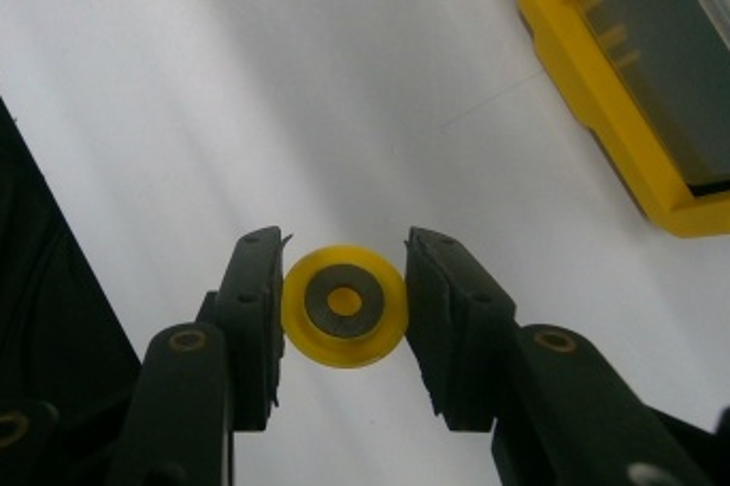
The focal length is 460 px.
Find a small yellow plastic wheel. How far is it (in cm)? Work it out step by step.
Pixel: (343, 312)
Edges: (344, 246), (344, 367)
Size in the image = 367 − 246 = 121 px
Real size ≈ 2.3 cm
Depth = focal length × real size / size in the image = 460 × 2.3 / 121 = 8.7 cm
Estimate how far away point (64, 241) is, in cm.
33.1
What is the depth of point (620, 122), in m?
0.236
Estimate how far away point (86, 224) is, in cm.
26.1
